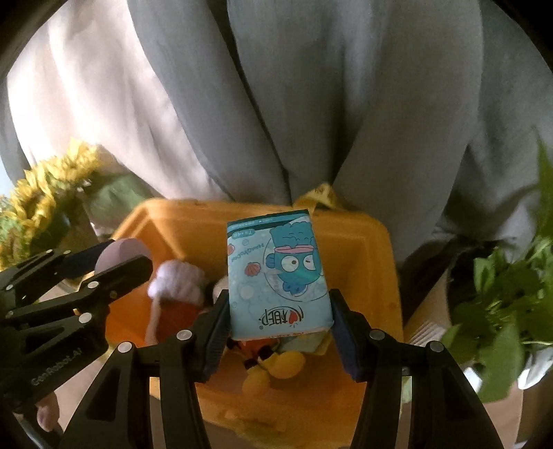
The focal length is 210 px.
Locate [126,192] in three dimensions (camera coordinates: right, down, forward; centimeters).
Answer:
(-20.8, -6.0, 22.9)

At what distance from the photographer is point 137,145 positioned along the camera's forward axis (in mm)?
206

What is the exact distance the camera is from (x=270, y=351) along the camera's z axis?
17.9 cm

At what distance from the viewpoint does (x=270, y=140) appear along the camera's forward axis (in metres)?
0.186

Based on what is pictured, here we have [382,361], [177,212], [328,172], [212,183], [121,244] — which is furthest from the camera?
[212,183]

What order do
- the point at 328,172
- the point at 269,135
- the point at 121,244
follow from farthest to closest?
the point at 328,172 > the point at 269,135 > the point at 121,244

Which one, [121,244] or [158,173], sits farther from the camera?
[158,173]

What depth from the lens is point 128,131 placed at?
19.0cm

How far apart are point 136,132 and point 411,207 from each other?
31.6 cm

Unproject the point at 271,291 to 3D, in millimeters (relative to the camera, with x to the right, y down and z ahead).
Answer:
(-4, 26, 100)

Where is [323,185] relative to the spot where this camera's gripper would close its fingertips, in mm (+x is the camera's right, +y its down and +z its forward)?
(38, -84, 58)

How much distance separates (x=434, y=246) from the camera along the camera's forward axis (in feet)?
0.828

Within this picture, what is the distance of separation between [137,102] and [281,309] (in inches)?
11.54

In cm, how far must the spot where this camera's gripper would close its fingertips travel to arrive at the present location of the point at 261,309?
3.4

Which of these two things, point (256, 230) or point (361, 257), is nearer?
point (256, 230)

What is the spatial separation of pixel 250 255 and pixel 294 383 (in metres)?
0.190

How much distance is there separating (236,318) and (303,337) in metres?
0.120

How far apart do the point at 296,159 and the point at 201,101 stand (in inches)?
4.21

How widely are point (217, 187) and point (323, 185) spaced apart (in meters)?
0.193

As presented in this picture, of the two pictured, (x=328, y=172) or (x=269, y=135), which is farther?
(x=328, y=172)

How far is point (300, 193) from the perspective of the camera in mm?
228

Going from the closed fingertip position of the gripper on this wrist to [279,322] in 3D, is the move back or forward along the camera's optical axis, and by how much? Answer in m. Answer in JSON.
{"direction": "back", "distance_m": 0.037}

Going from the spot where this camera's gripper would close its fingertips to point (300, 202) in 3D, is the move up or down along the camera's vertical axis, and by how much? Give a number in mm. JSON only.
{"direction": "up", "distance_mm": 69}

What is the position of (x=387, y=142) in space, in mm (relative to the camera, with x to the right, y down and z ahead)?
(73, -64, 120)

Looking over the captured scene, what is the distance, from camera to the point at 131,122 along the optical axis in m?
0.189

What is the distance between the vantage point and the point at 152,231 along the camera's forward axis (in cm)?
24.2

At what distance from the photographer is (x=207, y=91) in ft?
0.436
